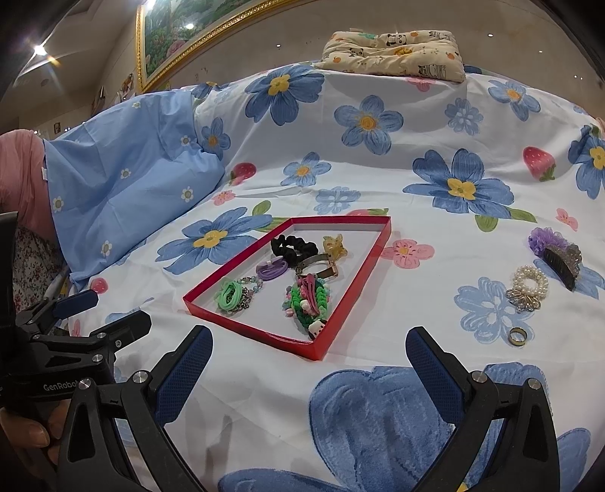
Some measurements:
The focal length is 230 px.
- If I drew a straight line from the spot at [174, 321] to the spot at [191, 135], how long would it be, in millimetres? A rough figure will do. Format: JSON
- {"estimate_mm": 860}
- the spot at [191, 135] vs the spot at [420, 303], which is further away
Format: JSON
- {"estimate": "spot at [191, 135]"}
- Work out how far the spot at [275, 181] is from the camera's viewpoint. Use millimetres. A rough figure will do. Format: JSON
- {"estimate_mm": 655}
